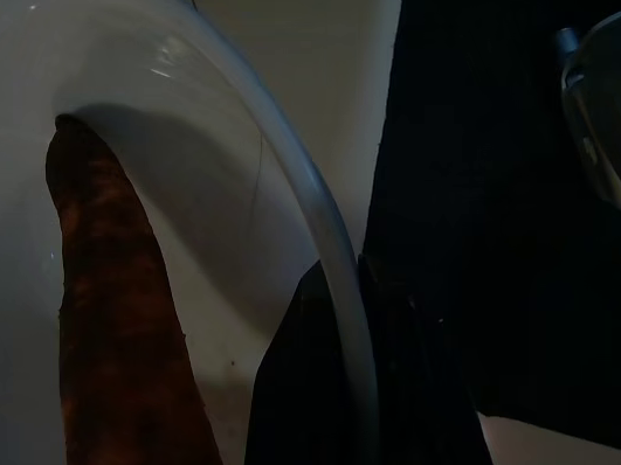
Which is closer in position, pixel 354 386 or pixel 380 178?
pixel 354 386

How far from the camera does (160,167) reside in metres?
0.139

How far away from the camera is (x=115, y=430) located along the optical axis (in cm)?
9.7

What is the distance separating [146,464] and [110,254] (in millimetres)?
50

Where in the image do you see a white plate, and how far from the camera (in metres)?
[208,159], 0.129 metres

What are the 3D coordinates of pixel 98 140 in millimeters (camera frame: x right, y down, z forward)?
(-63, -27, 142)

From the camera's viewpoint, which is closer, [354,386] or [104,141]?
[354,386]

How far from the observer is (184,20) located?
75mm

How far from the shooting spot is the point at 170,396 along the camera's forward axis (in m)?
0.105

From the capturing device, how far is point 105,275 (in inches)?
4.58

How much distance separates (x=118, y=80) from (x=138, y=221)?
0.038 m

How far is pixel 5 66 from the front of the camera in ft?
0.432

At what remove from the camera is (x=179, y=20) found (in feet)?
0.249

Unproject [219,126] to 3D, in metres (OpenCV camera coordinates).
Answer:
(-0.023, -0.027, 0.121)

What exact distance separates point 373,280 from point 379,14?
0.511 meters

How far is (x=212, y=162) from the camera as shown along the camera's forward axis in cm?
12.9

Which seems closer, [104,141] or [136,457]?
[136,457]

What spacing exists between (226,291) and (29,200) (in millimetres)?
83
